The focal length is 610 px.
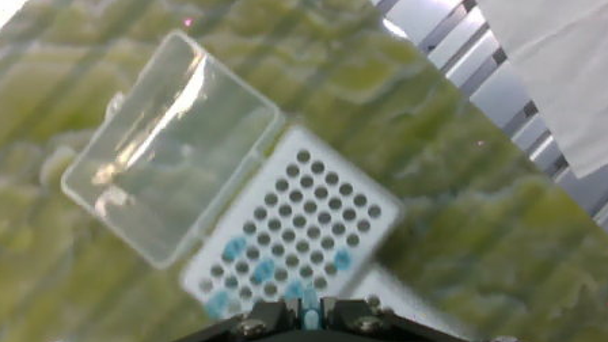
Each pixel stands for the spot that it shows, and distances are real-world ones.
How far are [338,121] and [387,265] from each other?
0.335 ft

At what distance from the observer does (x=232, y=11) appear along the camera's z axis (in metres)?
0.404

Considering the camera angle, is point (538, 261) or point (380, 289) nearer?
point (380, 289)

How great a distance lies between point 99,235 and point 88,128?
0.236 feet

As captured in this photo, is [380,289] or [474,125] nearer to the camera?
[380,289]

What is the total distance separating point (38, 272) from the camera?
42.2 centimetres

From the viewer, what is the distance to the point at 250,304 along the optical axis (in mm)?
360

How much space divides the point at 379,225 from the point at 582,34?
0.192 meters

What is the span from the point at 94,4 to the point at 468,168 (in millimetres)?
272

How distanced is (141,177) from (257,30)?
124 mm

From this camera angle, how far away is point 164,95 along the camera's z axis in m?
0.409

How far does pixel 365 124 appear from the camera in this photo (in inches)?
16.05

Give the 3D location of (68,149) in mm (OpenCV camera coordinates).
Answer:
(-157, -14, 414)

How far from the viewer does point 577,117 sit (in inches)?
15.92

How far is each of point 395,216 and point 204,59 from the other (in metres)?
0.165

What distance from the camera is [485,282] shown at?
0.413m

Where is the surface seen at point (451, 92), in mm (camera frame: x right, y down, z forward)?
(98, -52, 405)

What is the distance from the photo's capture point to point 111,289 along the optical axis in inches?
16.57

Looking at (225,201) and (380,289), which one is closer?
(380,289)

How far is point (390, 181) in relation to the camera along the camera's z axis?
1.346 ft

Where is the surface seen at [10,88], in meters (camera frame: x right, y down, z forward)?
(-0.195, -0.055, 0.412)
